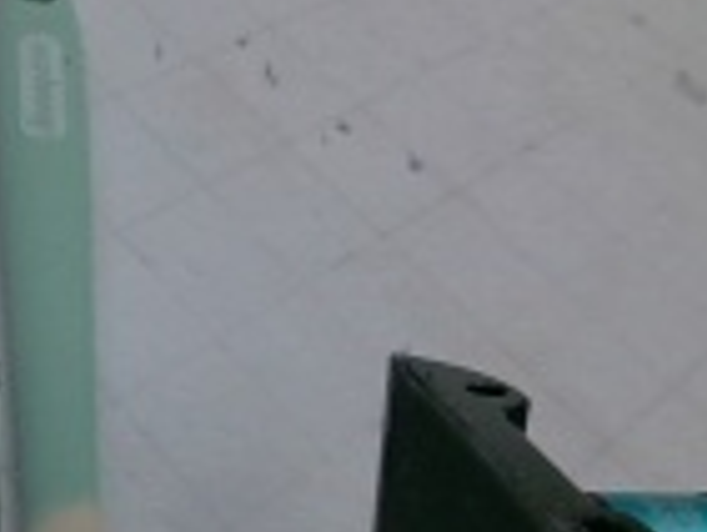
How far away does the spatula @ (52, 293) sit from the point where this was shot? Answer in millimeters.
About 155 millimeters.

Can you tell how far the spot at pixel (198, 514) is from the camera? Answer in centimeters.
About 14.3 centimeters.

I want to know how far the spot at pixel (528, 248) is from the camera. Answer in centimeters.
About 20.1 centimeters.

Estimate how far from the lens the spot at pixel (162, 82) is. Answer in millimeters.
About 195 millimeters.

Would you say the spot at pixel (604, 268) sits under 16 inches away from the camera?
Yes.

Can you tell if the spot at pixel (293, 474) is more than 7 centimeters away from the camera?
Yes.

